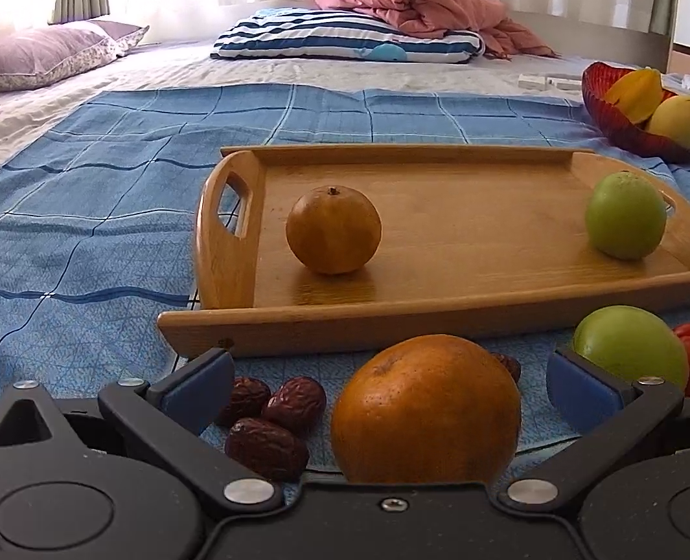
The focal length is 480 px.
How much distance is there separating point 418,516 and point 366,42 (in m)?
1.215

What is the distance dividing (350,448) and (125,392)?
2.90 inches

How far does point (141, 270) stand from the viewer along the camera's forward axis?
28.8 cm

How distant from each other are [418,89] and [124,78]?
0.689 m

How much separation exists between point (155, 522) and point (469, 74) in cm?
112.1

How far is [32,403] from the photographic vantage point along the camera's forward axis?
81mm

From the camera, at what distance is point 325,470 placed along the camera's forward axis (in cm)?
17.8

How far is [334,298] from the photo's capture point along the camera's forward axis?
0.878 ft

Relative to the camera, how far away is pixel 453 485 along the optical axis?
0.065 m

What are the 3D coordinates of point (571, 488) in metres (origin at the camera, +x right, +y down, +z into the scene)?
(0.032, 0.031, 0.060)

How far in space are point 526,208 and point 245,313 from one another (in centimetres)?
25.3

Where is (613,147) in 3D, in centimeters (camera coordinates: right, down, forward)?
(35.6, -17.2, 55.6)

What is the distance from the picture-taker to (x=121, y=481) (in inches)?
2.47

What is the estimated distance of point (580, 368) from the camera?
0.367 ft

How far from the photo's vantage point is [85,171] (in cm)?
43.4

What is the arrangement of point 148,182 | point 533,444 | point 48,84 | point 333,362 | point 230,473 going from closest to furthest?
1. point 230,473
2. point 533,444
3. point 333,362
4. point 148,182
5. point 48,84

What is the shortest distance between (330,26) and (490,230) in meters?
1.021

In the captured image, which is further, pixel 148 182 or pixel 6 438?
pixel 148 182

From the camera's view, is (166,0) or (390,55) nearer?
(390,55)

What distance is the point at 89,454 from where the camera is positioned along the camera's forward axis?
0.068 m

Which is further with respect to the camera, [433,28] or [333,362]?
[433,28]

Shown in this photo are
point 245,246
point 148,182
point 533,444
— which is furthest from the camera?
point 148,182

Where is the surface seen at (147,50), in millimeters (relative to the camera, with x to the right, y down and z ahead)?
(-721, -788, 1472)
